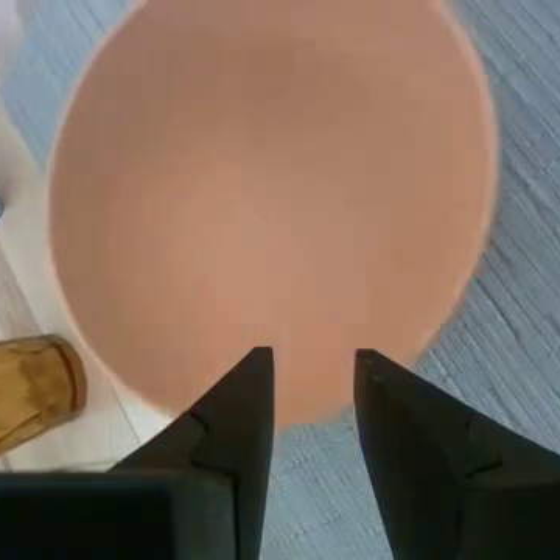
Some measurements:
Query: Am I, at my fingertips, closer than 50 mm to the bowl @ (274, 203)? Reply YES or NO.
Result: NO
